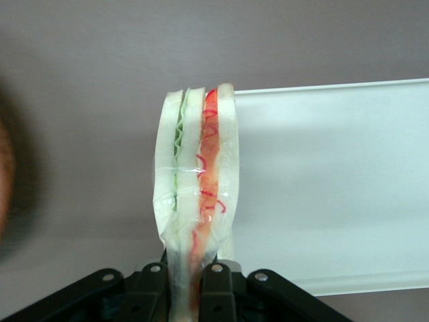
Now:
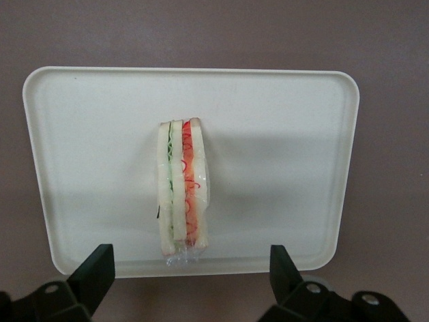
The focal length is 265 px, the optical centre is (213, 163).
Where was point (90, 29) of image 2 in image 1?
[248, 53]
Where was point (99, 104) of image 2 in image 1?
[252, 126]
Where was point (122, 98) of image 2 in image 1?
[275, 119]
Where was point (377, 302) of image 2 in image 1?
on the gripper
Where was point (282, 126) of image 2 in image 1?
out of view
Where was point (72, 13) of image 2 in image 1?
[232, 39]
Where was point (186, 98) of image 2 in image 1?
[339, 114]
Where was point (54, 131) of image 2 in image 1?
hidden
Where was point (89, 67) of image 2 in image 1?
[246, 91]
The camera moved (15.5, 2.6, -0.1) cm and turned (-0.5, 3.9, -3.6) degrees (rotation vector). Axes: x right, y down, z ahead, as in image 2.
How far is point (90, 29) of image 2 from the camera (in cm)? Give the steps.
Match in image 1: (248, 53)
Lens distortion: small
Corrected for the turn = (248, 53) rotated by (0.5, -3.9, 3.6) degrees = (237, 53)
Parallax in x = 237 - 90 = 147 px
Pixels from centre = 237 - 213 = 24 px
Depth = (focal length × move right - pixels from centre × move ahead) / parallax = (265 × 15.5 - 24 × (-0.1)) / 147 = (4107.5 - (-2.4)) / 147 = 4109.9 / 147 = 28.0 cm
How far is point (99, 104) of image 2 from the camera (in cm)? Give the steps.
Match in image 1: (252, 126)
Lens distortion: small
Corrected for the turn = (252, 126) rotated by (0.5, -3.9, 3.6) degrees = (236, 126)
Parallax in x = 236 - 99 = 137 px
Pixels from centre = 236 - 213 = 23 px
Depth = (focal length × move right - pixels from centre × move ahead) / parallax = (265 × 15.5 - 23 × (-0.1)) / 137 = (4107.5 - (-2.3)) / 137 = 4109.8 / 137 = 30.0 cm
